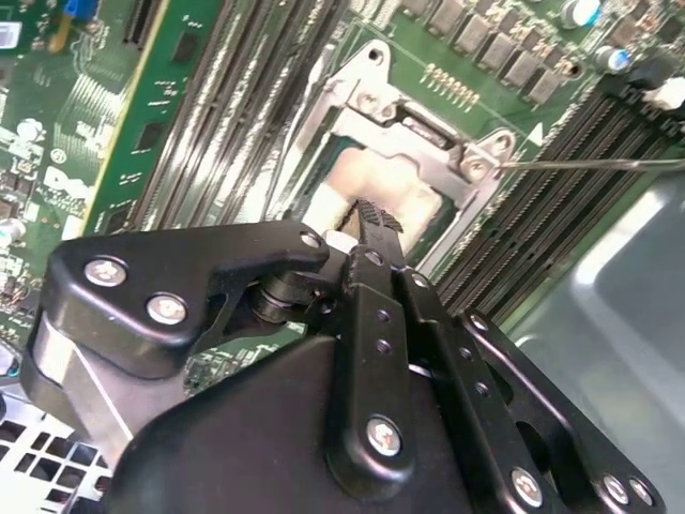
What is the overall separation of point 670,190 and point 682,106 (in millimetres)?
38

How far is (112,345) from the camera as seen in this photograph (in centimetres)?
6.5

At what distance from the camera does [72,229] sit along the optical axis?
17.0 centimetres

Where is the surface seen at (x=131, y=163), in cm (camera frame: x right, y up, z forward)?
(-6.7, 2.9, 13.4)

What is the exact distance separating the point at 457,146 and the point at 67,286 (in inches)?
5.17

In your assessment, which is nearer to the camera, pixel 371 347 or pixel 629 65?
pixel 371 347

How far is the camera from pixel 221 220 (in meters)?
0.17

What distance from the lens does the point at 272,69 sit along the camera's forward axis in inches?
5.56

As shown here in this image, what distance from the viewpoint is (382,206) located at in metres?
0.16

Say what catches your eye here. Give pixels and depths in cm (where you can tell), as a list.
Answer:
- cpu (391,177): 15.4 cm
- thin wire lever (598,162)
- cover (423,127): 14.9 cm

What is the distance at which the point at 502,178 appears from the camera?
0.16 meters

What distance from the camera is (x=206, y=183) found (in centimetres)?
15.9

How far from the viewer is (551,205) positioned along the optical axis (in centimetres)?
16.6

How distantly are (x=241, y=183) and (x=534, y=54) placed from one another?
0.11 meters

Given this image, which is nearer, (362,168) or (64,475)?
(362,168)

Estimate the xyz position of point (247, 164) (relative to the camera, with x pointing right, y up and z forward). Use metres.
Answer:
(-0.034, 0.033, 0.156)

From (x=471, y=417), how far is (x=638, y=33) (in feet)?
0.47

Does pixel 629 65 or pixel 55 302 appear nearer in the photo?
pixel 55 302
